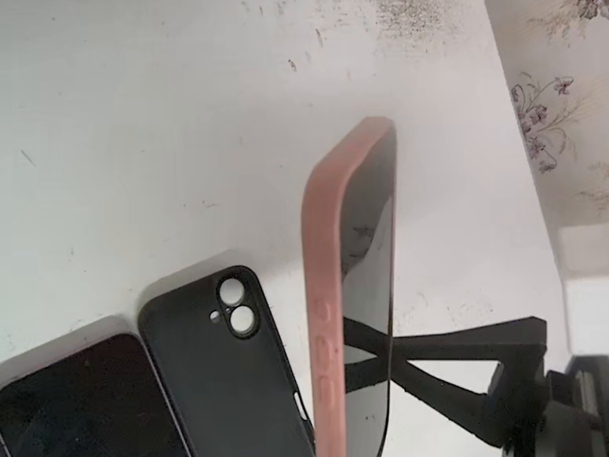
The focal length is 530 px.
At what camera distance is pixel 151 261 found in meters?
0.327

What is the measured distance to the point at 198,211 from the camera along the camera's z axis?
34.9 cm

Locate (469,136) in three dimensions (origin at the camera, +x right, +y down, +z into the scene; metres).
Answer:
(0.172, -0.088, 0.525)

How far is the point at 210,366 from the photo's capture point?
32.8cm

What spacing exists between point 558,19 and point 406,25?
9.57 inches

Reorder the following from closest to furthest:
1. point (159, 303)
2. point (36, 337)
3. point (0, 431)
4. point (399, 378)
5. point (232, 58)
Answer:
point (399, 378) < point (0, 431) < point (36, 337) < point (159, 303) < point (232, 58)

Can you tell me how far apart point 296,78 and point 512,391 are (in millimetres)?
274

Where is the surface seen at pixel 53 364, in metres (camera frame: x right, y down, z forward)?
(-0.117, 0.063, 0.282)

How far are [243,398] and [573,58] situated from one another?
1.768ft

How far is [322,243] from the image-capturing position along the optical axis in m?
0.147

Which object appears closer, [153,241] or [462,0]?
[153,241]

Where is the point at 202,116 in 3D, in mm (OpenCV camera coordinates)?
(-61, -66, 362)

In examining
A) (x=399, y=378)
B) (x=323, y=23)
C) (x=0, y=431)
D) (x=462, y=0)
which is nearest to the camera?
(x=399, y=378)

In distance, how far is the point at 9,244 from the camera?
291 millimetres

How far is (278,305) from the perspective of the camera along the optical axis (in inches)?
14.39

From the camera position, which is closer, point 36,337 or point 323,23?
point 36,337

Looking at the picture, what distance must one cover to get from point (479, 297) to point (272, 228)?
0.757 feet

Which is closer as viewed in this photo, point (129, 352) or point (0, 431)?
point (0, 431)

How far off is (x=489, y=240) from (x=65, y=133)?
0.374 m

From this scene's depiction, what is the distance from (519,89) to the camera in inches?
26.26

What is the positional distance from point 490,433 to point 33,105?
0.281 meters

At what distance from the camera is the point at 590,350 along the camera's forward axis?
0.137 meters

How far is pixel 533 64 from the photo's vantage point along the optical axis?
2.118 ft
